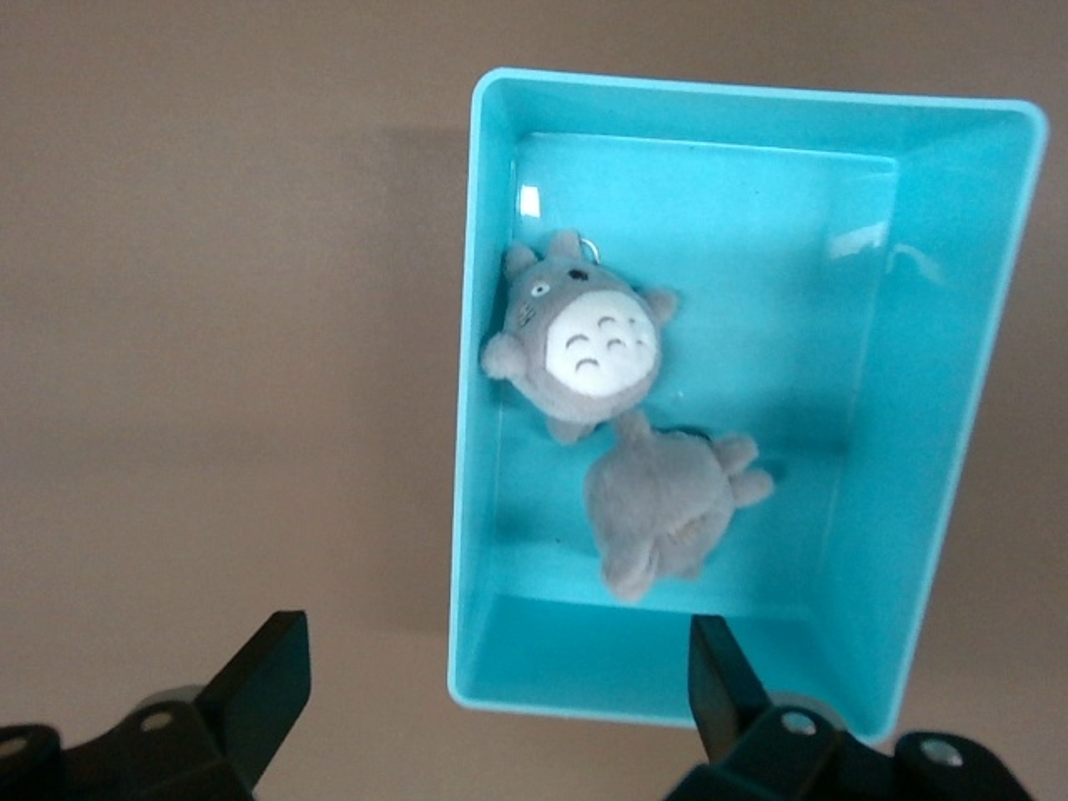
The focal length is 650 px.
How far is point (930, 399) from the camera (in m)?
0.329
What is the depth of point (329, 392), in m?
0.414
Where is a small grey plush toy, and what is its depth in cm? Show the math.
Pixel: (664, 493)
Opposite edges: (609, 452), (714, 544)
Size in the image = sqrt((714 - 609)**2 + (544 - 452)**2) = 140 px
Real size ~ 8.1 cm
Depth = focal length * real size / size in the image = 650 * 8.1 / 140 = 37.6 cm
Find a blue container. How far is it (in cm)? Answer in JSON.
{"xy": [831, 234], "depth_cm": 37.7}
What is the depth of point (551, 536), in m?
0.436
